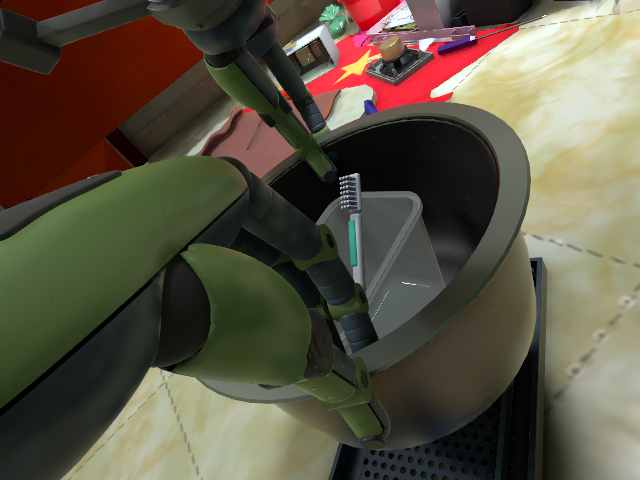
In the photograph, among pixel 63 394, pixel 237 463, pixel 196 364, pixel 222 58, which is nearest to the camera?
pixel 63 394

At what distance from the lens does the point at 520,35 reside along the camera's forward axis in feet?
2.311

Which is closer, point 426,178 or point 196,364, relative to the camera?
point 196,364

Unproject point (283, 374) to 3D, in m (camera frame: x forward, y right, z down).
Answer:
(0.111, -0.010, 0.035)

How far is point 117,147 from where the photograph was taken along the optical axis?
158.8 centimetres

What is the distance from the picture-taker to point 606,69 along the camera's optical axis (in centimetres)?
52.5

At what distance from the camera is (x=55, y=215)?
7.0 cm

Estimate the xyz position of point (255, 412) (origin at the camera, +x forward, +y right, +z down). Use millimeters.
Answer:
(455, -70, 186)

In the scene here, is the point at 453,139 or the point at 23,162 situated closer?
the point at 453,139

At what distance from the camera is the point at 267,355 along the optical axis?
96 mm

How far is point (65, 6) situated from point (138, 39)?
0.173m

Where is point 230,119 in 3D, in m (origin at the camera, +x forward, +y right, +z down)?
(1.189, -0.253, -0.340)

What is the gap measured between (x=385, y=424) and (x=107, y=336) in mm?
137

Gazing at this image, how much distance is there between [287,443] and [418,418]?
0.229 metres

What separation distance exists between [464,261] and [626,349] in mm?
126

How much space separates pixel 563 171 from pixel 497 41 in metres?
0.395

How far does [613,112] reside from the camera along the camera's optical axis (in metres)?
0.468

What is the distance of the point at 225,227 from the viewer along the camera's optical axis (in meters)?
0.103

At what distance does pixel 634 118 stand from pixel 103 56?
118.5 cm

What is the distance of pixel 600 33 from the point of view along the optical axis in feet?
1.916

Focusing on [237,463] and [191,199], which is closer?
[191,199]

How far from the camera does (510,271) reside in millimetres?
211

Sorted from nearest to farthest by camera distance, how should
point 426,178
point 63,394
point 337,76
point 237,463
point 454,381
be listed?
point 63,394, point 454,381, point 426,178, point 237,463, point 337,76
